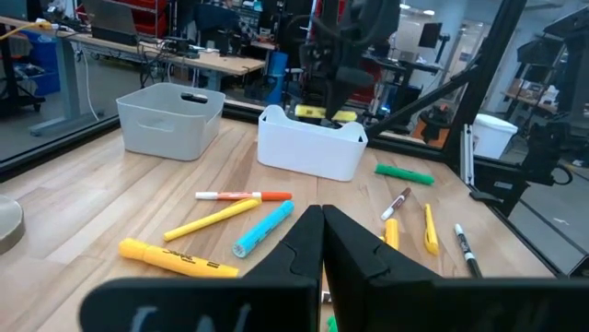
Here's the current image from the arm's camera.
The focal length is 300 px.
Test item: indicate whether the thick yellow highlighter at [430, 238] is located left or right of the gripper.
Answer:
Right, I think.
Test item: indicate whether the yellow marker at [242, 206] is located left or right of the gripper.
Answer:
Left, I think.
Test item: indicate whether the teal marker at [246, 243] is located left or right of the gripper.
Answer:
Left, I think.
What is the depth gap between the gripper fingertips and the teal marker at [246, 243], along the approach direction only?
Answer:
Roughly 18.0 centimetres.
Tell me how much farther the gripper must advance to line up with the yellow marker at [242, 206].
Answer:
Approximately 26.0 centimetres.
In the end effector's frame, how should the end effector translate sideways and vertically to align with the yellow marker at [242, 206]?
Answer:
You'd move 8.3 centimetres left and 12.7 centimetres down.
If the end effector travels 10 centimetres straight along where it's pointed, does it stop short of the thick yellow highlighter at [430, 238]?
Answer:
Yes
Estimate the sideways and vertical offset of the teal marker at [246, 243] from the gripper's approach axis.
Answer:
It's 6.6 centimetres left and 13.2 centimetres down.
